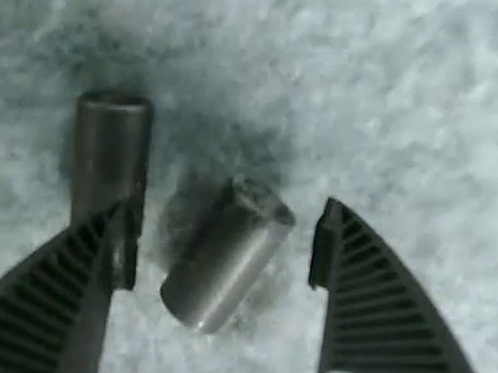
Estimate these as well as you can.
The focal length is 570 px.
The short dark sleeve less wide than 4 cm? (yes/no)
Answer: yes
What's your best estimate of how long the short dark sleeve is, in cm?
Answer: 3.6 cm
